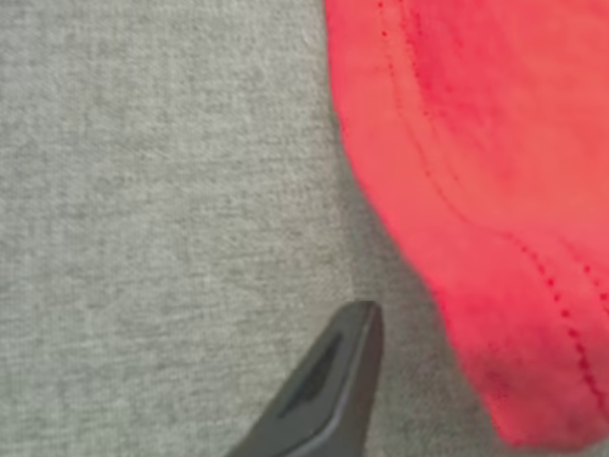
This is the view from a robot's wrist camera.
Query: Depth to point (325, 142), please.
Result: around 5.5 inches
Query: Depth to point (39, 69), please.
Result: around 5.9 inches
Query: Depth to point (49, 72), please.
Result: around 5.9 inches
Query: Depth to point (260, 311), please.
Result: around 4.8 inches
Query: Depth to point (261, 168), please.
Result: around 5.4 inches
